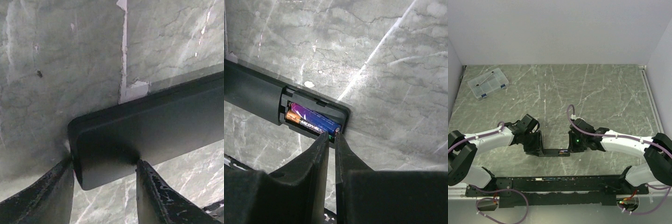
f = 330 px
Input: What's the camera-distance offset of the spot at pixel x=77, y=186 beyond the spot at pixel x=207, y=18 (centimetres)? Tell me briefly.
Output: It's 3.2 centimeters farther away.
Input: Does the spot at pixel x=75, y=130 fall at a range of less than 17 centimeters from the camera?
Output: Yes.
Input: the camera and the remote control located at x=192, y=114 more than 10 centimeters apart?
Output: Yes.
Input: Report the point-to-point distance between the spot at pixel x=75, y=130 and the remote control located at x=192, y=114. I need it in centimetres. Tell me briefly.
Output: Around 5.4 centimeters.
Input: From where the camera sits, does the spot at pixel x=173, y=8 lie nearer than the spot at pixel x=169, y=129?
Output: Yes.
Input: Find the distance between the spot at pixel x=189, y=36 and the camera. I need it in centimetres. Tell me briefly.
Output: Its depth is about 13.3 centimeters.
